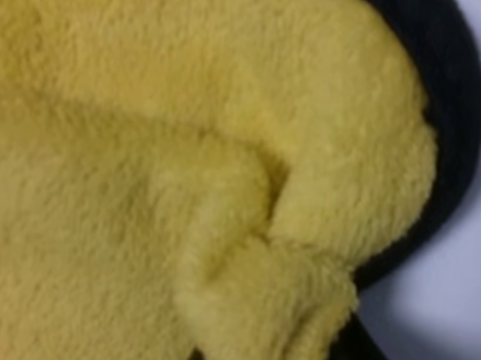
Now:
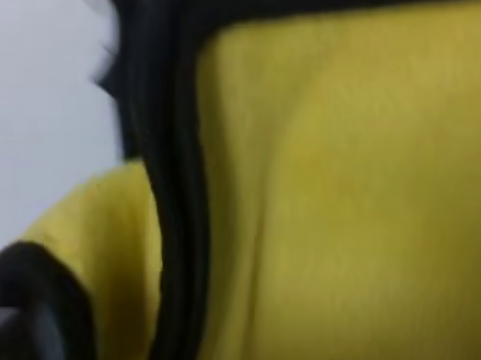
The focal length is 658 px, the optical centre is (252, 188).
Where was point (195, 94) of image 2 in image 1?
out of view
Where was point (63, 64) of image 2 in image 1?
out of view
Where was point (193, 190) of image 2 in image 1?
out of view
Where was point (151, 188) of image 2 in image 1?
out of view
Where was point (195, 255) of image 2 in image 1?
out of view
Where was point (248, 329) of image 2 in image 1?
out of view
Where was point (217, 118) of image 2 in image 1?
out of view
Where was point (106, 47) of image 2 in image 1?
out of view
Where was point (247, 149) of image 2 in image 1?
out of view
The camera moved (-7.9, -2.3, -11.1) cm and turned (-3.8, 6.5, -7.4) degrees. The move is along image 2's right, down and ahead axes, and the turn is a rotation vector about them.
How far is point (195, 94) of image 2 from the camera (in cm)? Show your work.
Match in image 1: out of view, so can't triangulate
Depth ≈ 18.2 cm
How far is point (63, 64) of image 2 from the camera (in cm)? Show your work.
Match in image 1: out of view, so can't triangulate
Depth ≈ 19.1 cm
